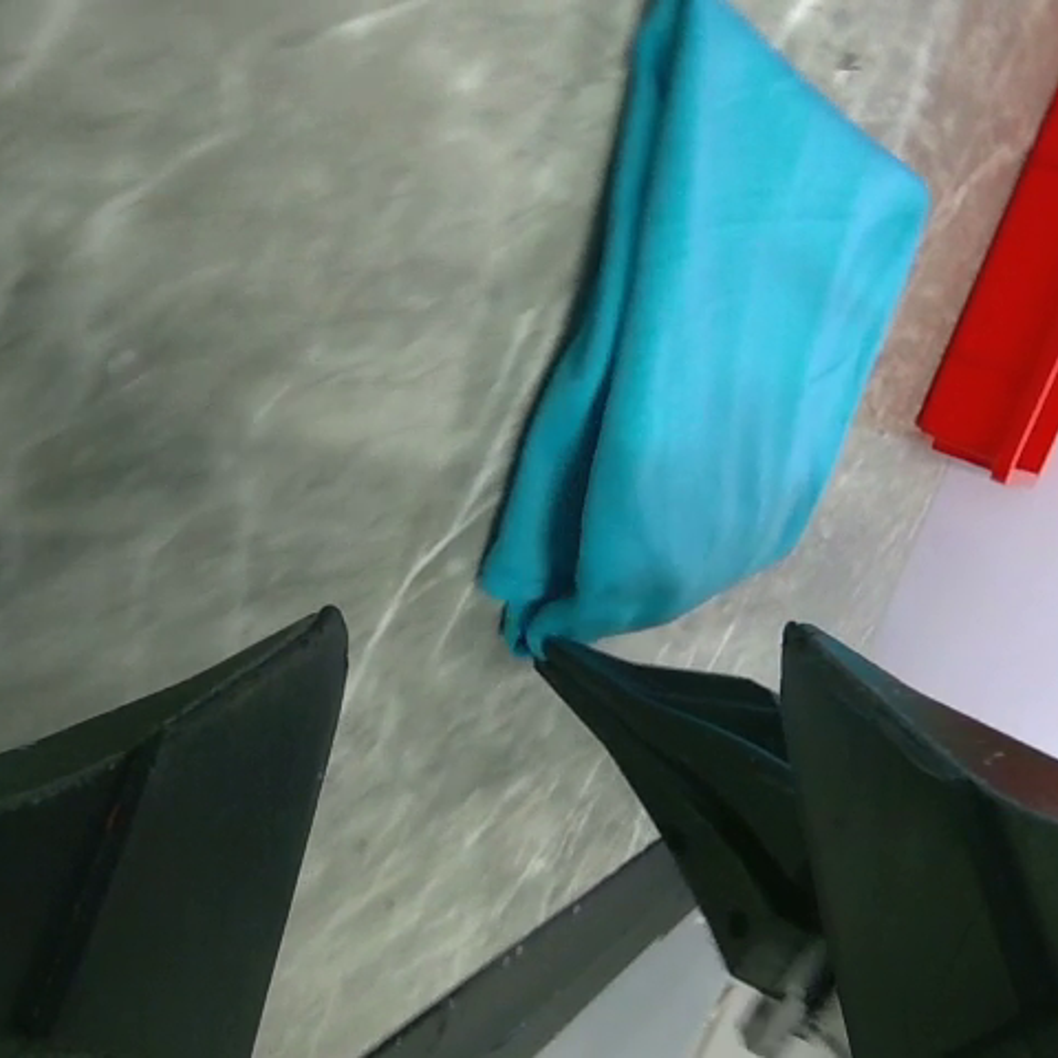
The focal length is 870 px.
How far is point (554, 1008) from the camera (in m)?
0.504
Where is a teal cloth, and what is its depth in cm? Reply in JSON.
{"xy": [761, 230], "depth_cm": 27.9}
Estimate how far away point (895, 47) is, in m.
0.360
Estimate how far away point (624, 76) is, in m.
0.229
